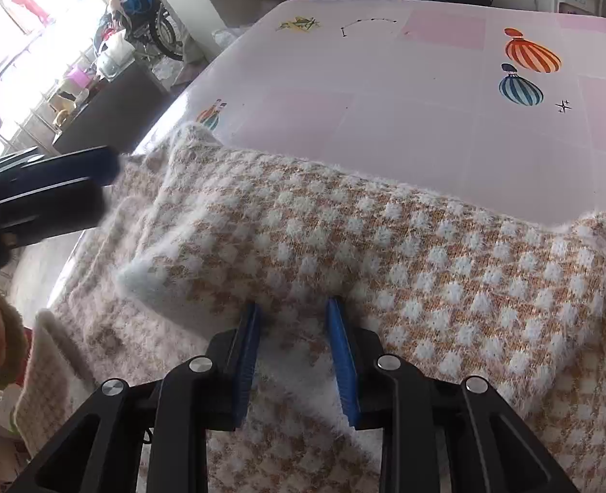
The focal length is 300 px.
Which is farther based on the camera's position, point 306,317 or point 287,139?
point 287,139

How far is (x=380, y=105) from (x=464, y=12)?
22.7cm

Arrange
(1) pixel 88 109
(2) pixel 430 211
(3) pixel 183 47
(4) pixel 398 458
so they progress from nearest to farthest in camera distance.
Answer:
(4) pixel 398 458 → (2) pixel 430 211 → (1) pixel 88 109 → (3) pixel 183 47

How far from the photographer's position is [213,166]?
176mm

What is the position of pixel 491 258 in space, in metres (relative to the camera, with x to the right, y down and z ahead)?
(0.076, 0.005, 0.103)

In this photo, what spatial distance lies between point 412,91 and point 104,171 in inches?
8.93

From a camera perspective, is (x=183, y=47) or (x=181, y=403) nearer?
(x=181, y=403)

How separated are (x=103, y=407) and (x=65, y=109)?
154.7cm

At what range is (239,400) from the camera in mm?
71

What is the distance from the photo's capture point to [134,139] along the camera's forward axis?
3.785 feet

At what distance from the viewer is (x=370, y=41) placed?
261 millimetres

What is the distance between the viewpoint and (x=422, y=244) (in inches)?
4.54

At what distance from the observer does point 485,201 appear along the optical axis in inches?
5.78

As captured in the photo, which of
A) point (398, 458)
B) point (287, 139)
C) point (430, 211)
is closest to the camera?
point (398, 458)

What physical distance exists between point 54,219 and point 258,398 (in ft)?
0.352

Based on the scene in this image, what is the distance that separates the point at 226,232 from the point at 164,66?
1949mm

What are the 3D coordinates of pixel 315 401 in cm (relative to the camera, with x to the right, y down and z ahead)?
(0.5, 6.1, 10.6)

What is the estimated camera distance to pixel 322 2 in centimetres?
34.5

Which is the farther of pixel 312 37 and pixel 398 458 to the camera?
pixel 312 37

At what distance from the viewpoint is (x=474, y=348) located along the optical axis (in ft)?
0.303

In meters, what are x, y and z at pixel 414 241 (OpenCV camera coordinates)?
(0.046, -0.002, 0.117)

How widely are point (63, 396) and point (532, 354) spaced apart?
30.8 cm

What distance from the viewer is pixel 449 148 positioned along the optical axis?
0.172 m
